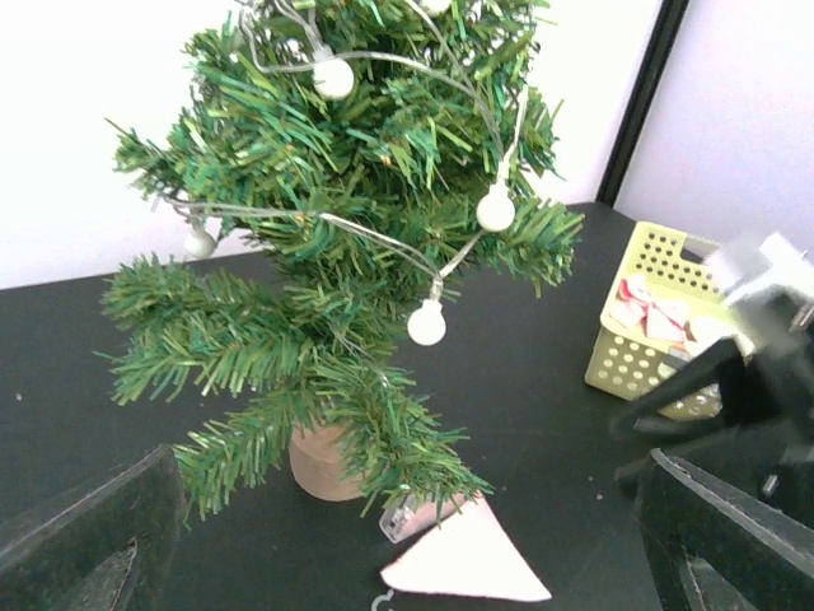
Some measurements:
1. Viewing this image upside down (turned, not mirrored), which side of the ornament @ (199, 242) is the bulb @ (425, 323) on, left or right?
left
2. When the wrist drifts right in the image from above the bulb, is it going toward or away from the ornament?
away from
